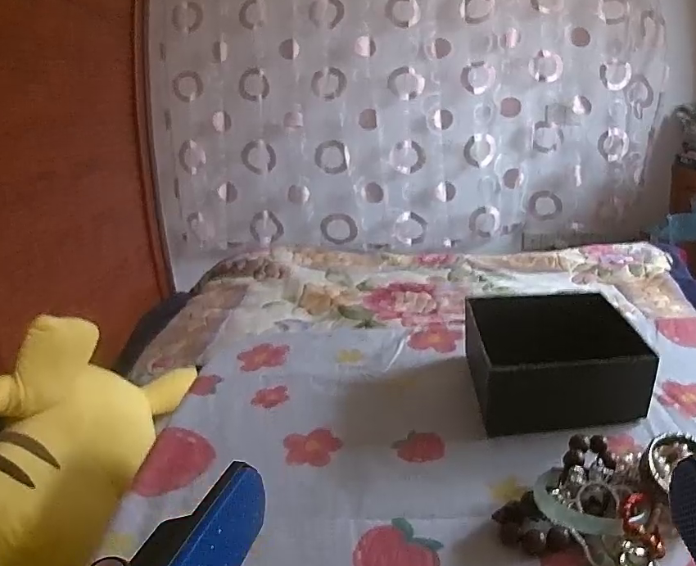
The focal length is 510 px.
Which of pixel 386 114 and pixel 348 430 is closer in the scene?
pixel 348 430

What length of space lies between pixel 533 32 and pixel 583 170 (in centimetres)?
67.0

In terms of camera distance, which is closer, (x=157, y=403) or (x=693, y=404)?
(x=693, y=404)

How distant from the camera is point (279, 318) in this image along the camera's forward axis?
3.794ft

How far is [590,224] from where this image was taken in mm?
2124

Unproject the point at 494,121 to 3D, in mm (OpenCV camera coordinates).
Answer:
(604, -705, 2030)

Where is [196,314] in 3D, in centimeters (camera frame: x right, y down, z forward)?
(-36.8, 7.1, 118.0)

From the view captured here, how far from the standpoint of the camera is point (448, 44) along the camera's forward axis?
193.4cm

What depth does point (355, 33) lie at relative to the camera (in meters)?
1.953

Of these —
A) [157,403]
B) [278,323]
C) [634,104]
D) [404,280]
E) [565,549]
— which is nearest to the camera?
[565,549]

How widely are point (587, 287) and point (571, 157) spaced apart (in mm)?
1032

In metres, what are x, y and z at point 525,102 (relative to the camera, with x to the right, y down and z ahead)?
(0.728, -0.794, 1.983)

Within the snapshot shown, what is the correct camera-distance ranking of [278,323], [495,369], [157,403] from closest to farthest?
1. [495,369]
2. [157,403]
3. [278,323]

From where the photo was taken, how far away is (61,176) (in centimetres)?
88.4

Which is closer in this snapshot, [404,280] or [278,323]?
[278,323]

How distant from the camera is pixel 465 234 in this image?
221.4 cm

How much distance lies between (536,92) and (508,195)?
484 mm

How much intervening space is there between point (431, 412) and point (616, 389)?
0.141 metres

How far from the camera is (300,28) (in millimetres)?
1957

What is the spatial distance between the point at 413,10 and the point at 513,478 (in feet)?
6.742

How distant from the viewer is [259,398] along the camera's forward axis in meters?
0.417

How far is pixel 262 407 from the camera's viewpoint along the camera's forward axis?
406 millimetres

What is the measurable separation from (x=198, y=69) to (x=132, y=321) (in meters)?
1.346
